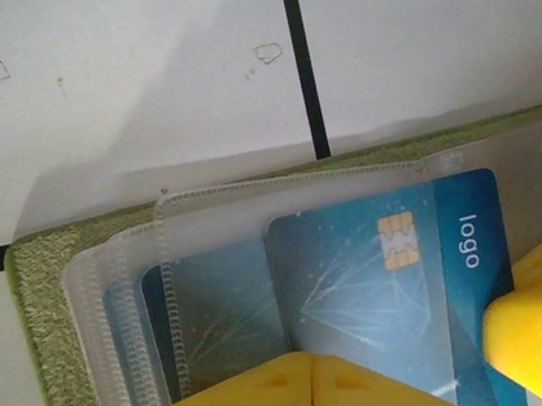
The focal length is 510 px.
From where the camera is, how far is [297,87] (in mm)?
112

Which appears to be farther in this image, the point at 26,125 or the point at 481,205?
the point at 481,205

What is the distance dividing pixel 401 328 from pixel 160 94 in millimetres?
66

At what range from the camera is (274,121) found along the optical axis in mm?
109

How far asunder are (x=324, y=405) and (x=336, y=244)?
0.03 m

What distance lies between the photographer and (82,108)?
92mm

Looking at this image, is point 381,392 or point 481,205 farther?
point 481,205

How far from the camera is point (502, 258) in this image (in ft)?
0.37

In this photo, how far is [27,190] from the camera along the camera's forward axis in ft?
0.29

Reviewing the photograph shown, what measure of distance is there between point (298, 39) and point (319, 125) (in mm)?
19

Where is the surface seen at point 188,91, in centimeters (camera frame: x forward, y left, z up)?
(10.1, 1.6, 2.2)

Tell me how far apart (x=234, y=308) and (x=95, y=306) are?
2.3 centimetres

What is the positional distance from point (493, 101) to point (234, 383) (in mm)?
107

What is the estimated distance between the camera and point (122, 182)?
0.309 ft

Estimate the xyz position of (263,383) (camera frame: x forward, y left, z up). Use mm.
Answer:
(80, 1, -28)

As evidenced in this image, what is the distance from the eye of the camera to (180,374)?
8.7 centimetres

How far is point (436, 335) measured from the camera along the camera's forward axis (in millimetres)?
106

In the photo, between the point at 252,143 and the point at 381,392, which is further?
the point at 252,143

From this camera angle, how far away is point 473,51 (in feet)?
0.45

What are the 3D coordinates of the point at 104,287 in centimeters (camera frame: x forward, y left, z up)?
(8.7, 2.8, -1.4)
